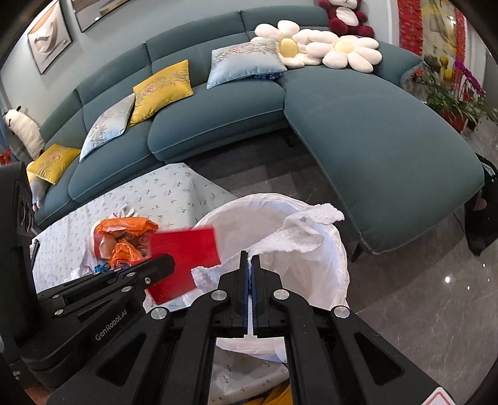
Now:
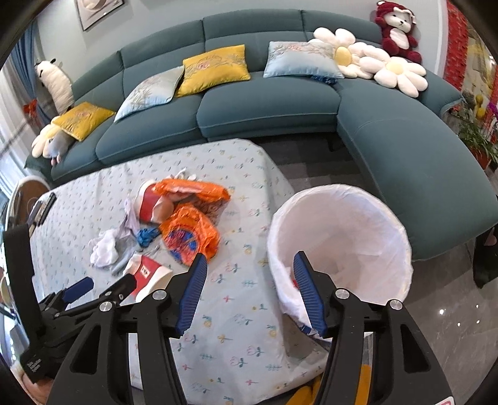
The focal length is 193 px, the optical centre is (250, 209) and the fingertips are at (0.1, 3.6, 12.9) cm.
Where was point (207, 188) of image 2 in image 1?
[130, 223]
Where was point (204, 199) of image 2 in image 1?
[131, 233]
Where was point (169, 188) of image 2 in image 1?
[105, 229]
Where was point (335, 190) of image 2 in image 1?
[249, 201]
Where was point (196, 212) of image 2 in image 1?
[127, 246]
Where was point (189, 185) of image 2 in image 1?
[117, 224]
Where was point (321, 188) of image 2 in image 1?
[233, 202]
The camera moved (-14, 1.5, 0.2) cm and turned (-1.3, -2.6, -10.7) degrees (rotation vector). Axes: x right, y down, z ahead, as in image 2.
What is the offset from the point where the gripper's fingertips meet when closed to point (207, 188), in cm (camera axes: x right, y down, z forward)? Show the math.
Same point in image 1: (130, 223)
Lens distortion: too large to triangulate
Depth: about 32.5 cm
Right of the camera: about -7.4 cm
Down from the camera: about -3.7 cm
Offset = (right, down, depth) - fingertips = (-7.4, -3.7, 32.5) - (0.1, 3.6, 12.9) = (-7.5, -7.3, 19.6) cm
Is that point where the fingertips would close? no
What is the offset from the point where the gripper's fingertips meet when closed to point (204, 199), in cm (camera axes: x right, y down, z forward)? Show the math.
Same point in image 1: (131, 233)
Lens distortion: too large to triangulate
Depth: about 33.2 cm
Right of the camera = (x - centre x) * depth / focal length = (204 - 250) * 33.2 / 193 = -7.9 cm
Down from the camera = (y - centre y) * depth / focal length = (199 - 209) * 33.2 / 193 = -1.7 cm
Offset = (right, down, depth) - fingertips = (-7.9, -1.7, 33.2) - (0.1, 3.6, 12.9) = (-8.0, -5.3, 20.3) cm
Is that point where the fingertips would close? no
